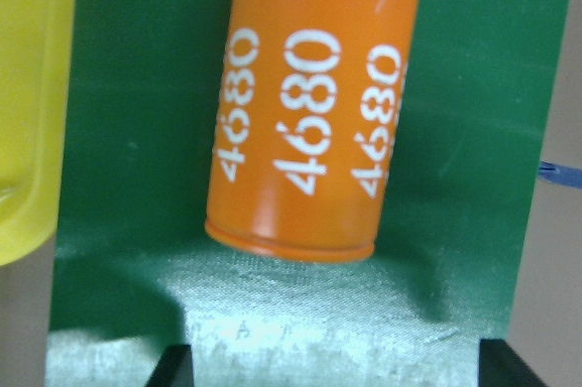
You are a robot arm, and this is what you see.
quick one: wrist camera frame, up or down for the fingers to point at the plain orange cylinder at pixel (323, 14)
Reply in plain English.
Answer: To be aimed dead at the plain orange cylinder at pixel (323, 14), I should move in my camera view up.
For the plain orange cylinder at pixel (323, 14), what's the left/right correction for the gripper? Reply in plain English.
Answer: The lateral move that lines the hand up with the plain orange cylinder at pixel (323, 14) is 0.6 centimetres left.
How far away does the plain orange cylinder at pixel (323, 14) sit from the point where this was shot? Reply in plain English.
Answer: The distance between the camera and the plain orange cylinder at pixel (323, 14) comes out to 10.8 centimetres.
